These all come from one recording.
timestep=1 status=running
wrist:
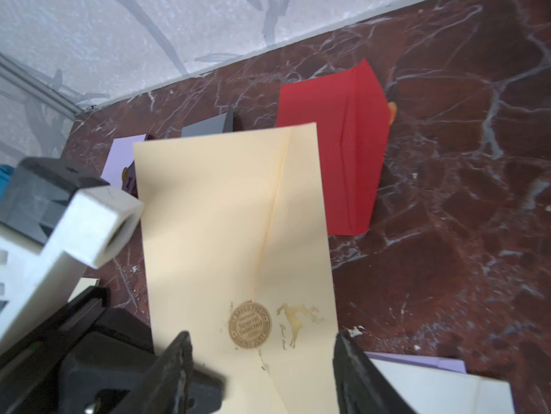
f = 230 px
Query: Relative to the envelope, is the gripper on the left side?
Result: No.
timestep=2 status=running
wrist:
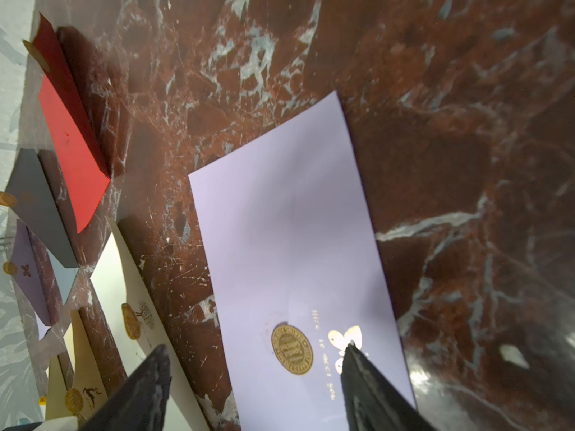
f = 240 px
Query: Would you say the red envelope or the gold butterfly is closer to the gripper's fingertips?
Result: The gold butterfly.
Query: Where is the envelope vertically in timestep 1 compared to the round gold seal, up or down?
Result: Up.
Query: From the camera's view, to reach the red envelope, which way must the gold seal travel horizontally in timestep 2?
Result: Left.
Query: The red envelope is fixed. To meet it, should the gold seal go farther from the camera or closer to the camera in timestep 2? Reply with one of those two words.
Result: Farther.
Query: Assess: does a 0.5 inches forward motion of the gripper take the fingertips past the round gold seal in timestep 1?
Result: No.
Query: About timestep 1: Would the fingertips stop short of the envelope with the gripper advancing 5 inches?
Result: No.
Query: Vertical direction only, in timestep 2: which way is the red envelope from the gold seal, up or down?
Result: Up.
